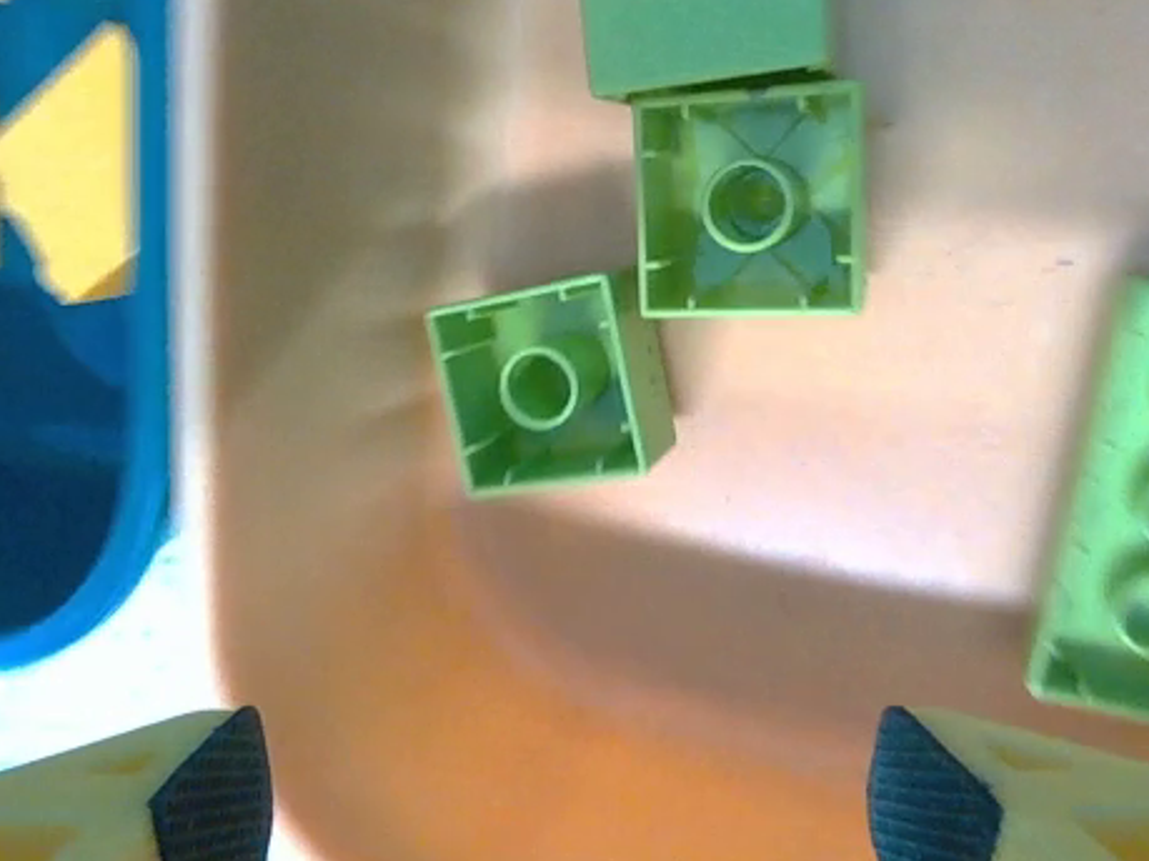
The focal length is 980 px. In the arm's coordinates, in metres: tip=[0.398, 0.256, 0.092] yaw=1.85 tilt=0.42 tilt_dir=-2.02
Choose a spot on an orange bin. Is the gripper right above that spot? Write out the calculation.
Orange bin: pixel (752, 784)
Where the gripper would land: (718, 506)
Offset right in the picture ~ 0.009 m
Offset up in the picture ~ -0.046 m
Picture right, in the arm's axes = (cos(yaw), sin(yaw)) = (cos(1.85), sin(1.85)) = (-0.276, 0.961)
Picture up, in the arm's axes = (-sin(yaw), cos(yaw)) = (-0.961, -0.276)
Move = offset right * picture right + offset up * picture up = 0.009 * (-0.276, 0.961) + (-0.046) * (-0.961, -0.276) = (0.042, 0.021) m
New position = tip + move = (0.398, 0.256) + (0.042, 0.021) = (0.440, 0.277) m
Length of the move = sqrt(0.042**2 + 0.021**2) = 0.047 m
Lined up (within 0.02 m)? 0.047 >= 0.02, so no
